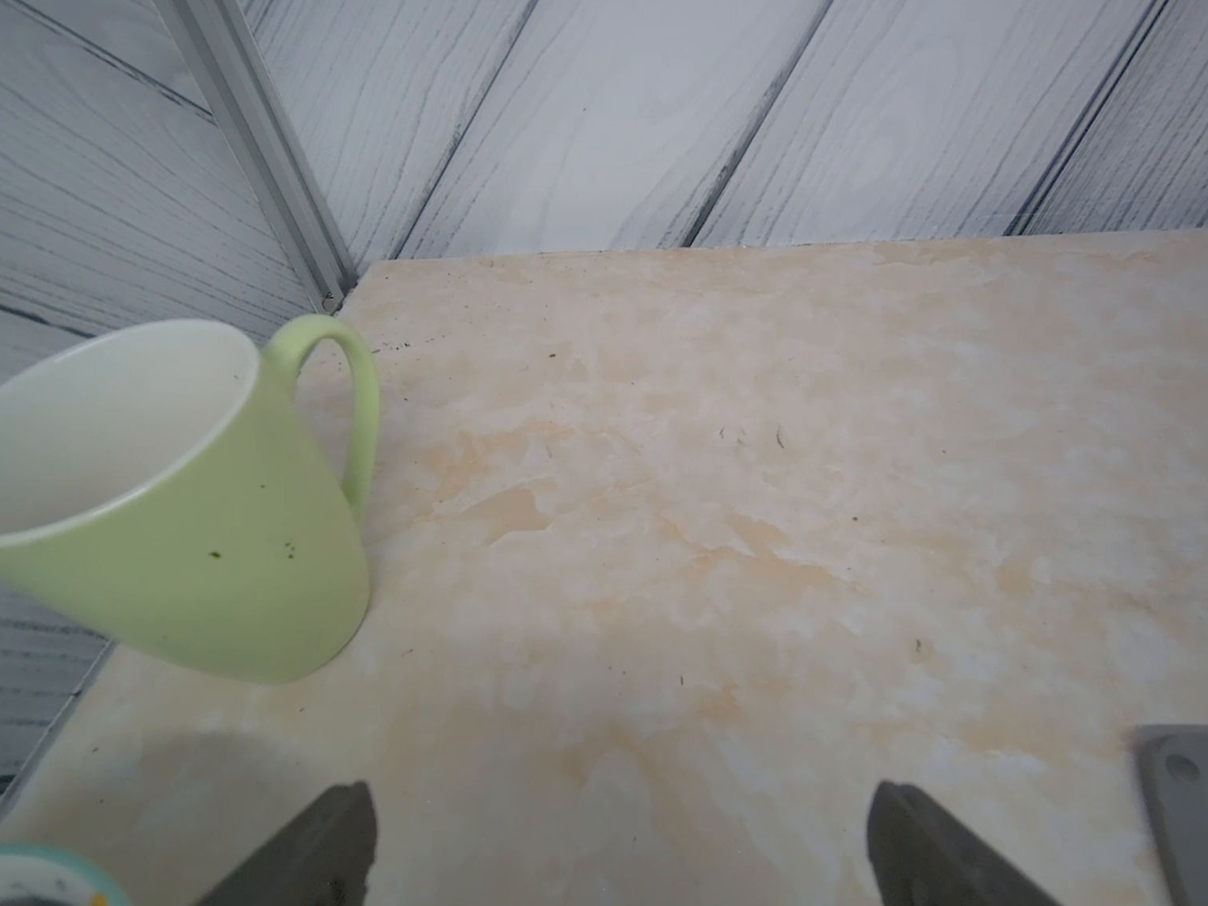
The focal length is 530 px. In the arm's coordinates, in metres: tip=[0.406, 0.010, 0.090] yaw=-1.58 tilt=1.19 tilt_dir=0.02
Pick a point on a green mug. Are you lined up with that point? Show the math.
Green mug: at (145, 428)
Where the gripper would land, going straight down: (614, 858)
Offset right in the image ≈ -0.136 m
Offset up in the image ≈ 0.092 m
Image right, in the arm's axes = (cos(yaw), sin(yaw)) = (cos(-1.58), sin(-1.58)) = (-0.009, -1.000)
Image up, in the arm's axes = (-sin(yaw), cos(yaw)) = (1.000, -0.009)
Move = offset right · image right + offset up · image up = -0.136 · (-0.009, -1.000) + 0.092 · (1.000, -0.009) = (0.093, 0.135) m
New position = tip + move = (0.406, 0.010) + (0.093, 0.135) = (0.499, 0.145) m
Distance to move = √(0.093² + 0.135²) = 0.164 m
Lined up (within 0.02 m)? 0.164 ≥ 0.02, so no
